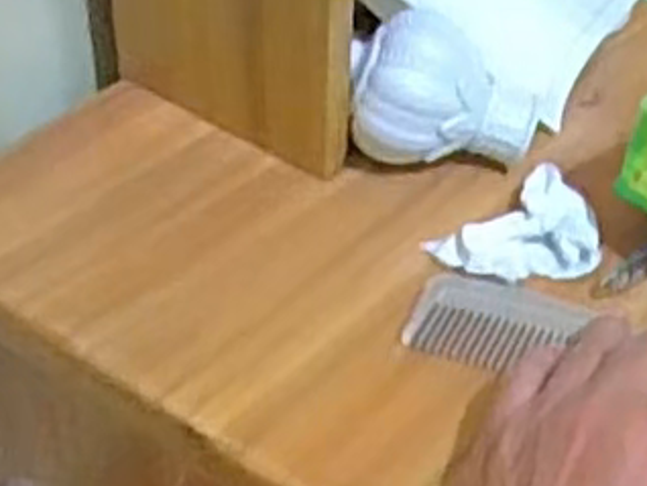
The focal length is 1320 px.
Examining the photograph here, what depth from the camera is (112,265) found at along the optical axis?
1.725 ft

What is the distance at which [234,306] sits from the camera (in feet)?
1.668

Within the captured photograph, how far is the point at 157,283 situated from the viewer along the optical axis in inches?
20.48

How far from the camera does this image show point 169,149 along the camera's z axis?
1.911ft

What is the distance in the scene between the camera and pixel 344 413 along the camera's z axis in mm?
462

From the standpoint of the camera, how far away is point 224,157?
57.5 cm

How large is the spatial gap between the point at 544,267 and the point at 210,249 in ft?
0.439

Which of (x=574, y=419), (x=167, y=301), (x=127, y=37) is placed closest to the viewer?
(x=574, y=419)

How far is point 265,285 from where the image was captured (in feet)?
1.697

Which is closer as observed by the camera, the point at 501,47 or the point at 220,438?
the point at 220,438

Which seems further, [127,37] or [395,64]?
[127,37]

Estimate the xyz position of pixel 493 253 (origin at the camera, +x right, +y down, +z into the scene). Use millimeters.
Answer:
(67, 4, 517)

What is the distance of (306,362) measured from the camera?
0.483 metres

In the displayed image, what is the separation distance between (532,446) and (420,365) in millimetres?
90

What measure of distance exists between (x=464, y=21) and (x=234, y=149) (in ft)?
0.404

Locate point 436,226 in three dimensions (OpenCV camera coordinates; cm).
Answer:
(4.6, -0.7, 53.3)

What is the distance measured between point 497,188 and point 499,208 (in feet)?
0.059

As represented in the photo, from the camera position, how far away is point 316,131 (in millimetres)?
547

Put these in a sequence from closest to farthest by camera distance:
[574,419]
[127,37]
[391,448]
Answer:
1. [574,419]
2. [391,448]
3. [127,37]

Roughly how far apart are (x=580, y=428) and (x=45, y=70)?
1.105 ft

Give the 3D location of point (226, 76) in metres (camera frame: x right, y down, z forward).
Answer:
(-0.041, -0.071, 0.565)

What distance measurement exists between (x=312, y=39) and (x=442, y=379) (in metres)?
0.146

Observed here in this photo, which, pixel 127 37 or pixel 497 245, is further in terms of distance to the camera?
pixel 127 37
